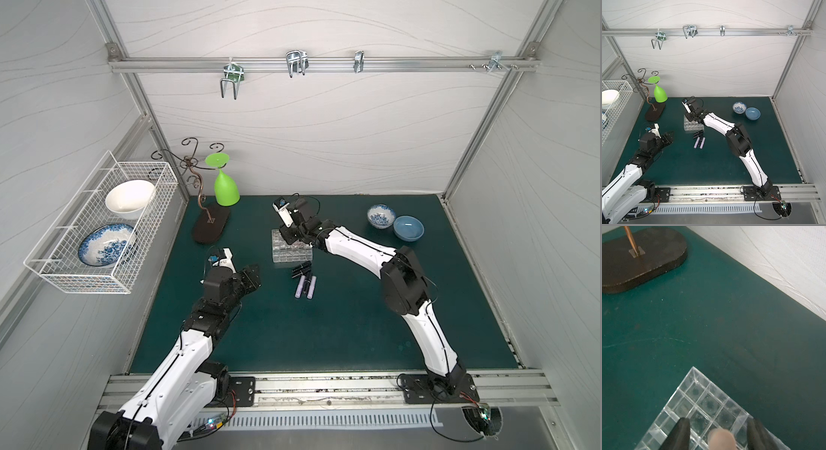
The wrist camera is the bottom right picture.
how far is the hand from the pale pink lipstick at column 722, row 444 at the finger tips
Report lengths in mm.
14 mm
